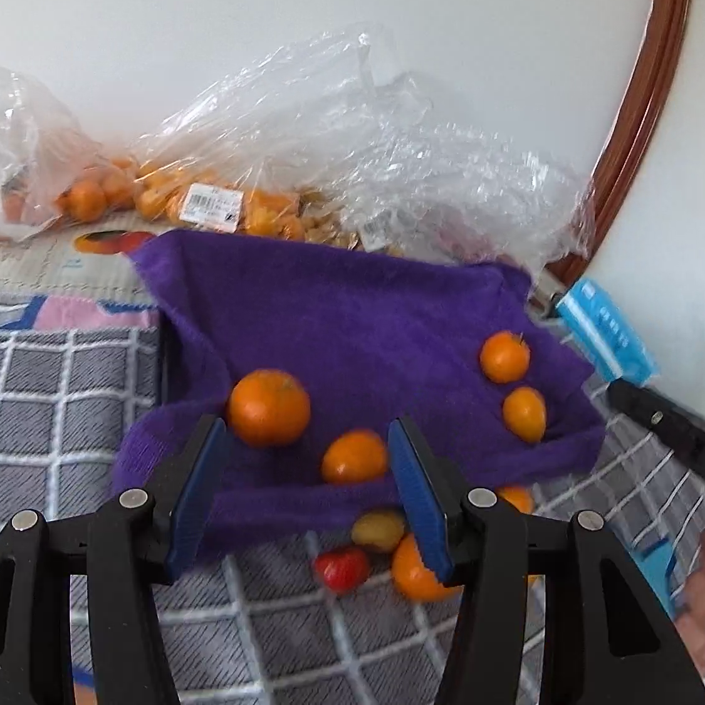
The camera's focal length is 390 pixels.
Lit by the same flash from equal distance, which of the orange at [270, 403] or the strawberry at [343, 570] would block more of the light?
Answer:
the orange
For a product photo, which of the orange at [270, 403] or the strawberry at [343, 570] would need the bigger light tent?
Answer:
the orange
Trimming the image upward from its lower edge, which of the orange at [270, 403] or the strawberry at [343, 570] is the first to be trimmed off?
Answer:
the strawberry
